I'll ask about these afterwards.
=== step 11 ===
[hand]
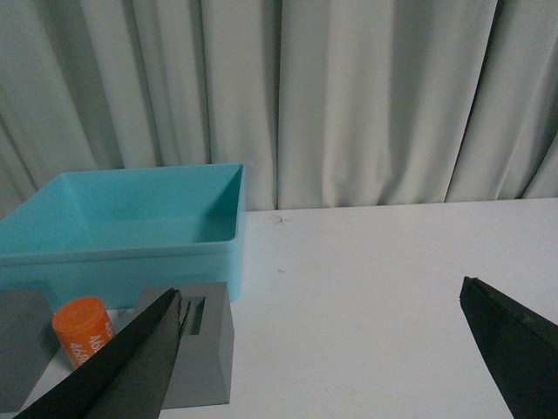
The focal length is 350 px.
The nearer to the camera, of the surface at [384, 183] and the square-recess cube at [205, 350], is the square-recess cube at [205, 350].
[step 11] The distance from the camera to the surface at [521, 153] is 628 mm.
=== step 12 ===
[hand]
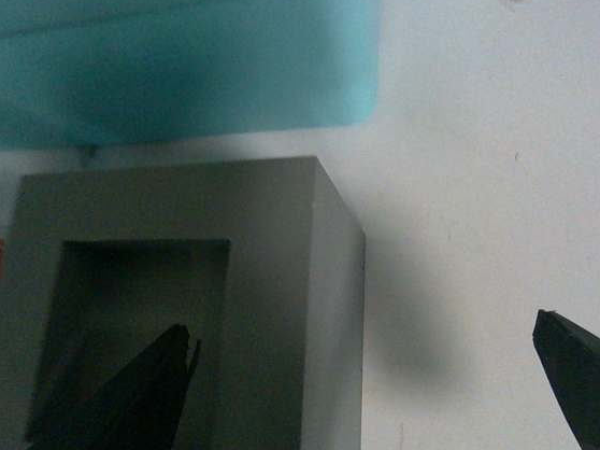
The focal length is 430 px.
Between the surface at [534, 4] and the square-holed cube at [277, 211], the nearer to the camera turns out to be the square-holed cube at [277, 211].
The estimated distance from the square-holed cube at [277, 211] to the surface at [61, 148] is 175 mm.
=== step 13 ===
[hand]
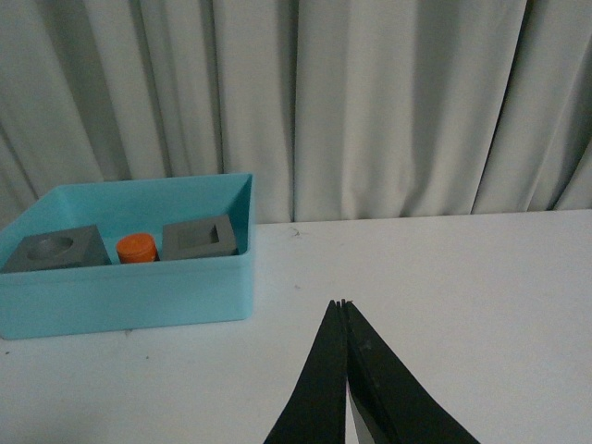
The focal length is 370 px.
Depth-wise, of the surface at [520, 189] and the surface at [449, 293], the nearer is the surface at [449, 293].
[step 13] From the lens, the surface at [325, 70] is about 504 mm away.
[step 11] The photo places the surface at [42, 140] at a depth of 561 mm.
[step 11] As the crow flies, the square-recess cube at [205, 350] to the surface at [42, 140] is 479 mm.
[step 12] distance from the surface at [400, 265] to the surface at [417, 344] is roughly 32 mm
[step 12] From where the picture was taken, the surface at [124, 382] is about 77 mm away.
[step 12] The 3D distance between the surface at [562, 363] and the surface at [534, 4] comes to 171 mm.
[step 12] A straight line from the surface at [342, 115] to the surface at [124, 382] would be 141 mm long.
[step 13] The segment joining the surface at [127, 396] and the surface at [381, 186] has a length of 477 mm.
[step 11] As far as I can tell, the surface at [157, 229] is 608 mm from the camera.
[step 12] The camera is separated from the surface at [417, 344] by 166 mm.
